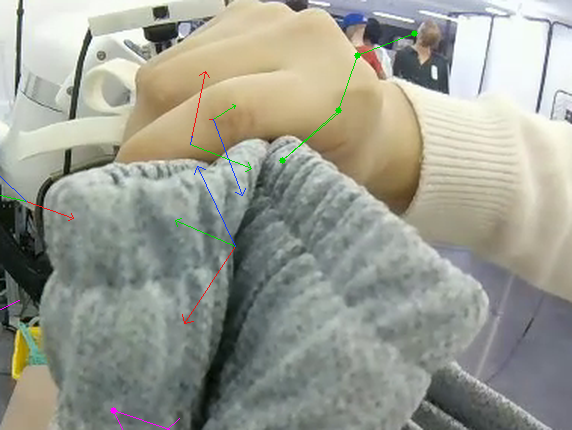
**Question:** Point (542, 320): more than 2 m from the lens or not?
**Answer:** yes

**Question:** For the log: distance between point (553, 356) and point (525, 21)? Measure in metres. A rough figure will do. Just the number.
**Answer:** 3.8

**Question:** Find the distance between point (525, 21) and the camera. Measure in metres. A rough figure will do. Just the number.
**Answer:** 5.2

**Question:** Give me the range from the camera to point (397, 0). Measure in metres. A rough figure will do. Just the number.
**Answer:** 6.6

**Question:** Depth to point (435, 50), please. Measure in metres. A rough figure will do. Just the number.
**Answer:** 4.5

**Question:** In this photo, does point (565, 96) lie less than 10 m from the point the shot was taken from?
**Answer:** yes

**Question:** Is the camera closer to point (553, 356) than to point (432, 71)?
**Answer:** yes

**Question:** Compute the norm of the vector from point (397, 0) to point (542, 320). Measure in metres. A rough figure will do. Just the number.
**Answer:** 4.7

